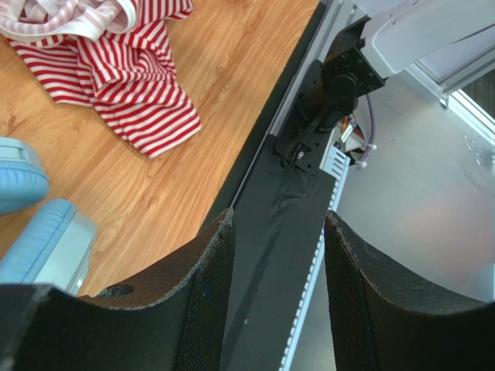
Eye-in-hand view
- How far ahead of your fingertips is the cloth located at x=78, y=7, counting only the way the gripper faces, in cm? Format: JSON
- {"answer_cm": 25.8}
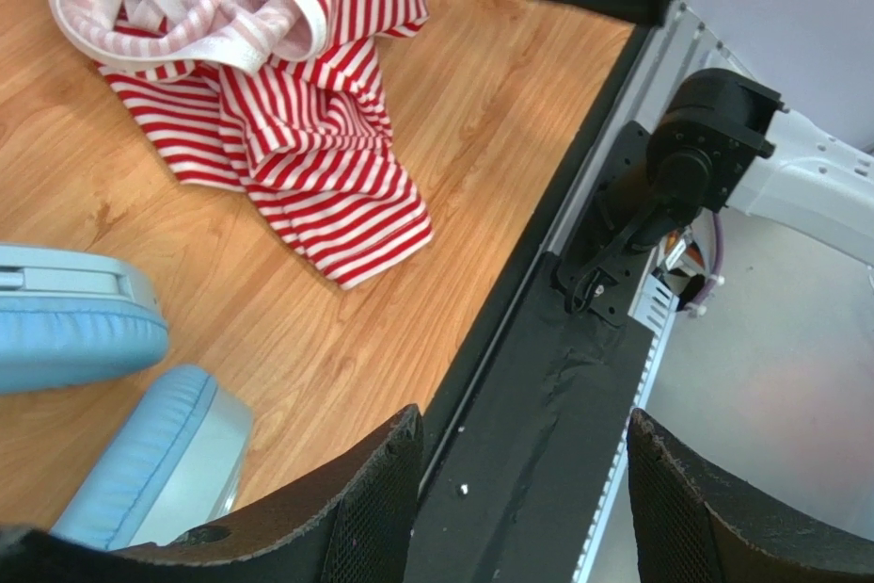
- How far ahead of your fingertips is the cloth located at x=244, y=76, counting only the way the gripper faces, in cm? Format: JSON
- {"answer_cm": 24.1}
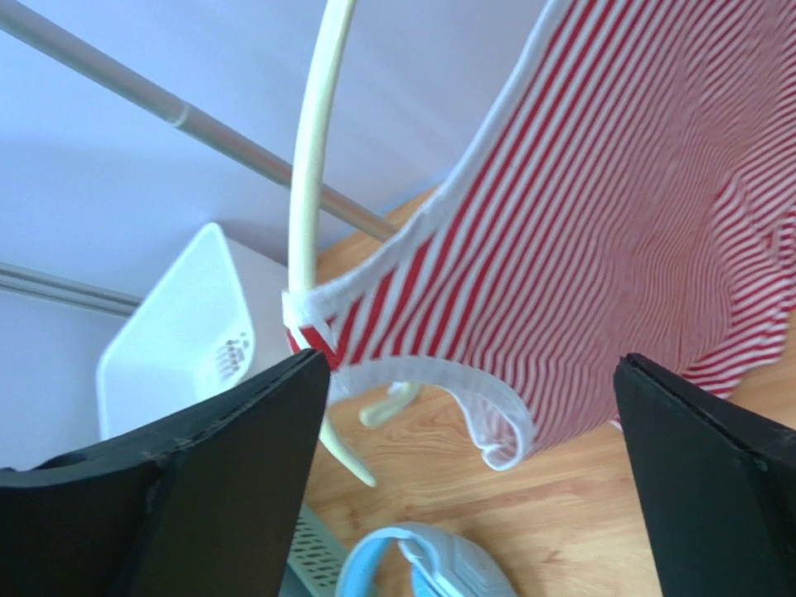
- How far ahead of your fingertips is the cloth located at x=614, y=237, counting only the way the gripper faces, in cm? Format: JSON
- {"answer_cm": 12.2}
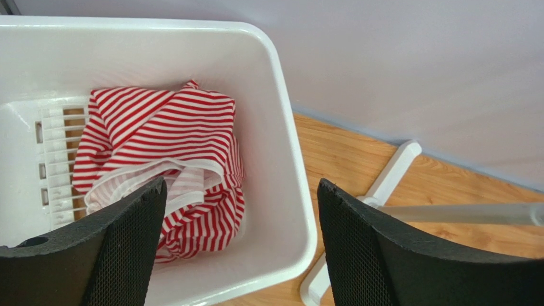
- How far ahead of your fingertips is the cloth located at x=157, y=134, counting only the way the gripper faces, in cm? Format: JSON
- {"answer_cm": 17.3}
